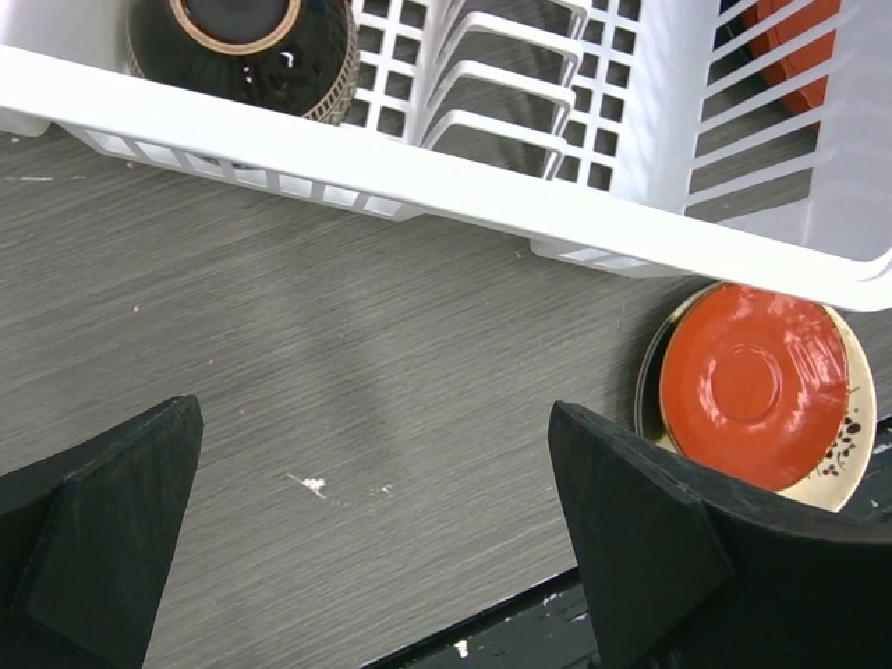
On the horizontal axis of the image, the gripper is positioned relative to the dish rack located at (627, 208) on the left.
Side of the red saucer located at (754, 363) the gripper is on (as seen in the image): left
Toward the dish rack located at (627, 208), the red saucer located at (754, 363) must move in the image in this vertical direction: up.
